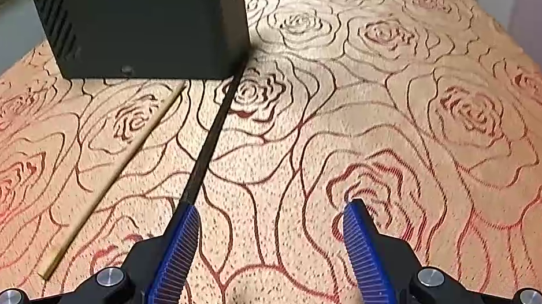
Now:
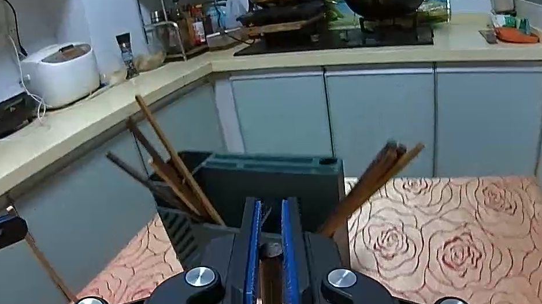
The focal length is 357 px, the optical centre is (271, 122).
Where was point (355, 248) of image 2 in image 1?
[257, 28]
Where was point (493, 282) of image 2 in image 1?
[433, 57]
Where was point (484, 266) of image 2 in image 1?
[419, 44]
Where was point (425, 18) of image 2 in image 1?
out of view
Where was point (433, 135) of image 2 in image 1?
out of view
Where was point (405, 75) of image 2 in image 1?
out of view
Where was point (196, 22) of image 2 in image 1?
out of view
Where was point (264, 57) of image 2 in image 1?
out of view
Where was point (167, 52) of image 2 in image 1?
out of view
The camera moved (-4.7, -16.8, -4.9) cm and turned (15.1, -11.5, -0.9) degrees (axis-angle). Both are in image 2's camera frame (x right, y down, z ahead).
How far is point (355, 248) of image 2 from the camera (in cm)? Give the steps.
In image 1: (257, 28)
Lens distortion: too large to triangulate
Estimated depth ~ 44.6 cm
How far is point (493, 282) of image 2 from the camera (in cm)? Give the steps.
In image 1: (433, 57)
Lens distortion: too large to triangulate
Estimated depth ~ 32.7 cm
